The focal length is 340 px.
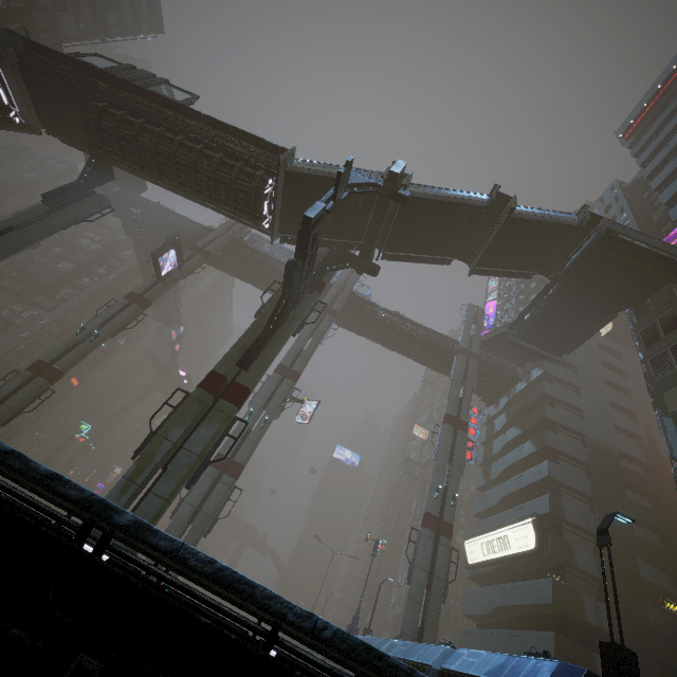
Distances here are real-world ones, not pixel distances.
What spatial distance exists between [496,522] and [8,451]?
37617mm

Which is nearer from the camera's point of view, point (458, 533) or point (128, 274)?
point (458, 533)

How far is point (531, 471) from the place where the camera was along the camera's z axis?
30.3 metres

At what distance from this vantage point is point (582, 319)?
27.5 meters

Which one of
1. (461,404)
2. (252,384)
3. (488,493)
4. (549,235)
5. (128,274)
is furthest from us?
(128,274)

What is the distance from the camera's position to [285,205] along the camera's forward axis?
20625 millimetres

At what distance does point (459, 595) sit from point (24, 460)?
192ft

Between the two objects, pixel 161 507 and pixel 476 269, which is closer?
pixel 161 507

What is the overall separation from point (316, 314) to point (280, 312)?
16.9m

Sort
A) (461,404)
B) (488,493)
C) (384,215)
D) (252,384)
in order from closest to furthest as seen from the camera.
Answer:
(252,384)
(384,215)
(461,404)
(488,493)

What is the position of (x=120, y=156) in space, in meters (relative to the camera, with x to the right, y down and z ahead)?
(-13.36, -11.16, 20.70)

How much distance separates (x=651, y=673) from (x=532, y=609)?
650cm

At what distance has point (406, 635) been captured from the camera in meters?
20.0

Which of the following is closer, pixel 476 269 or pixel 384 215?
pixel 384 215

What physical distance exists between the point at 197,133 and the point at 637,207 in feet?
134

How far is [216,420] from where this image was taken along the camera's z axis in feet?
47.9

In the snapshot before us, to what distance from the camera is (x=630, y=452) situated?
31.5 metres

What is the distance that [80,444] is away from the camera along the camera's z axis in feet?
227

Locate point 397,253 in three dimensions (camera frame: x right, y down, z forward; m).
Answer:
(4.12, -5.98, 23.78)

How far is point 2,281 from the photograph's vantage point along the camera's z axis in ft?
172

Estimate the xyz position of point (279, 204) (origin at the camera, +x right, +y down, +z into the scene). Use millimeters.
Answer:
(-3542, -8073, 20422)

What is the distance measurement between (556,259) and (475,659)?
25.5 meters

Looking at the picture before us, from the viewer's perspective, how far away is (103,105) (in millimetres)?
19594
